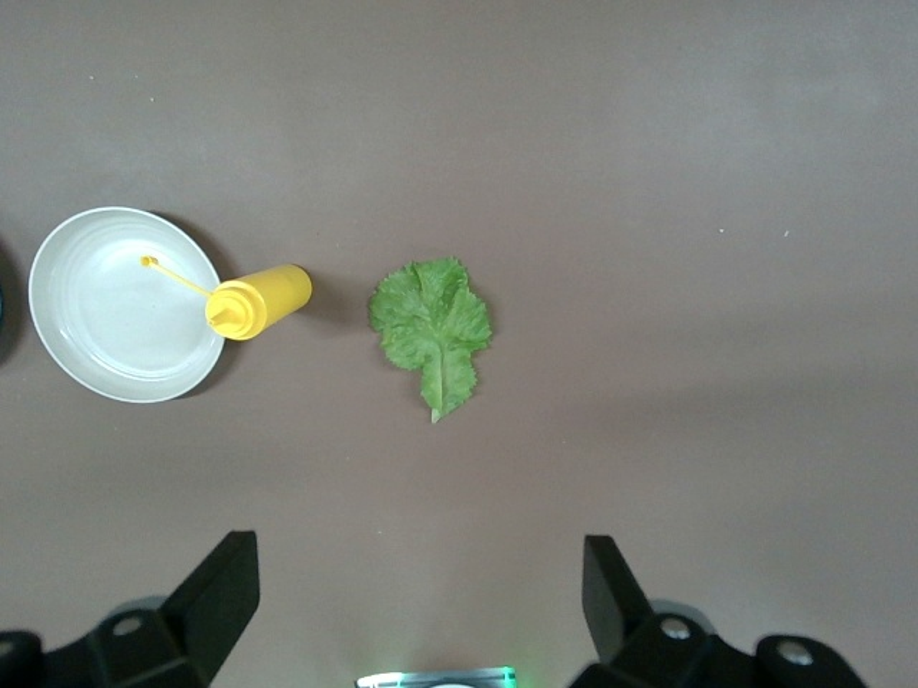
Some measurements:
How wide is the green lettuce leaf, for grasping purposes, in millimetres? about 110 millimeters
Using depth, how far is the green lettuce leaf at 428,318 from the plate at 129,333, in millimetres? about 314 millimeters
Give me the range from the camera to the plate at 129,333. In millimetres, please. about 577 millimeters
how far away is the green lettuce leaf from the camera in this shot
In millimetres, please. about 560 millimeters
